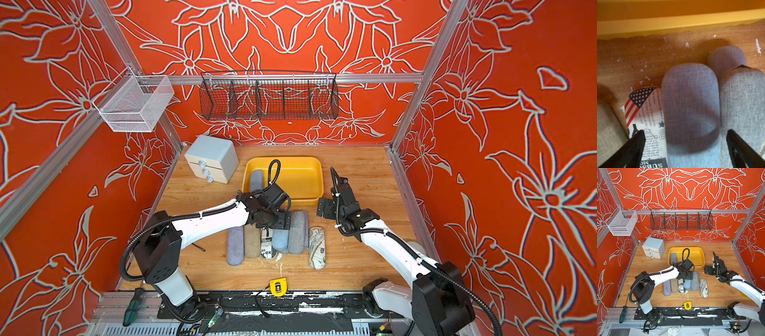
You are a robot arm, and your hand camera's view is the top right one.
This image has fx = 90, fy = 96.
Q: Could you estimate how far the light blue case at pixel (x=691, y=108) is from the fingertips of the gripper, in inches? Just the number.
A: 1.0
